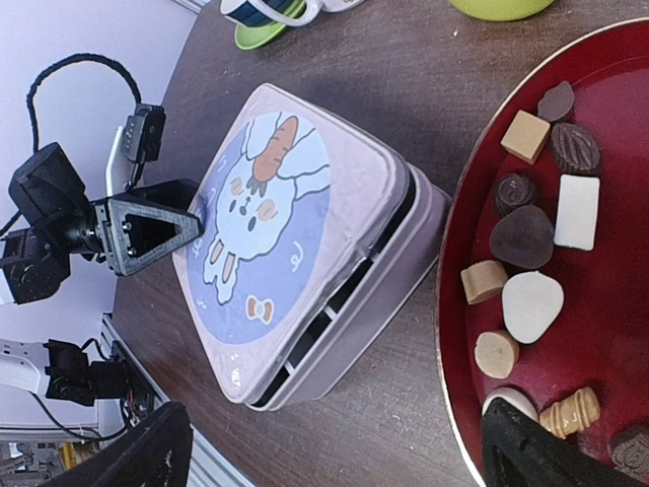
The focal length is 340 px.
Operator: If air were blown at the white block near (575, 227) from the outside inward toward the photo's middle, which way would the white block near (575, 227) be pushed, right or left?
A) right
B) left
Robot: B
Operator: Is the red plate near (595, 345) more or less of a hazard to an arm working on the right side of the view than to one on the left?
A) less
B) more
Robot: B
